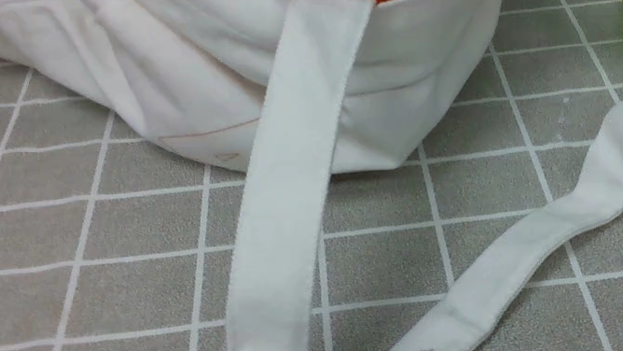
In the actual world, the point at (364,203) is how far from the point at (423,276) in centimeters?

4.8 cm.

In the actual world, the point at (137,162) is how far from the point at (559,187) in centimeters?

18.2 cm.

In the actual world, the point at (93,145) is how far from the point at (18,178) in centimeters?

3.5 cm.

